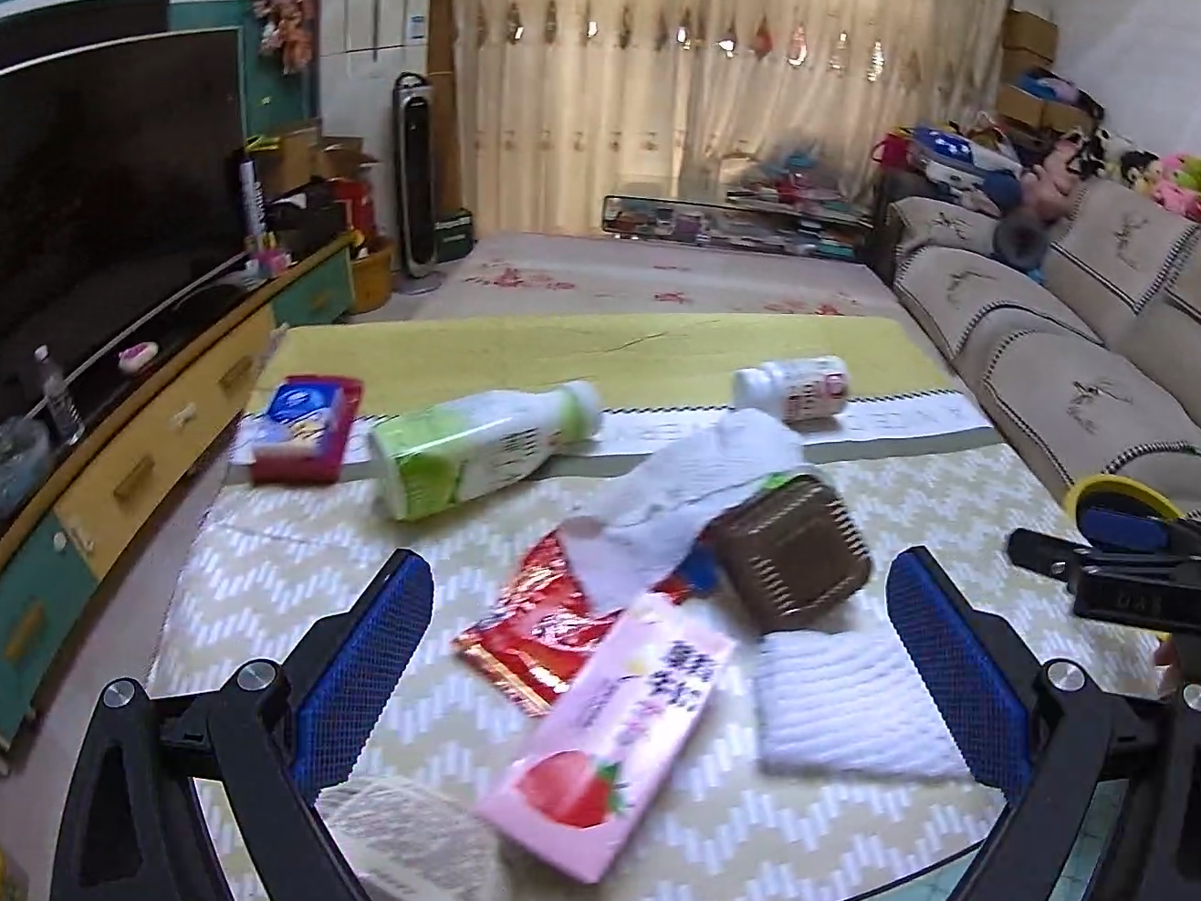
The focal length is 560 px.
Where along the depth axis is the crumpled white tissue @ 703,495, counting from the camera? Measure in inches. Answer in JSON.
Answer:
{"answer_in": 12.3}
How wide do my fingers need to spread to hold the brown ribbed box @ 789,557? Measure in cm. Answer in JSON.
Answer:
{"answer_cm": 6.9}
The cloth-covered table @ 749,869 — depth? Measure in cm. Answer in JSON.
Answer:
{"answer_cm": 16.8}
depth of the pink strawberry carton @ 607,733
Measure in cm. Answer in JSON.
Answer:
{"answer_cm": 18.3}
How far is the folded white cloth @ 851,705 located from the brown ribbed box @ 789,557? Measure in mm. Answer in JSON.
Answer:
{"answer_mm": 79}
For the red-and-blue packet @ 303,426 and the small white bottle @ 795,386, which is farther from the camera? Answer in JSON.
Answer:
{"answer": "small white bottle"}
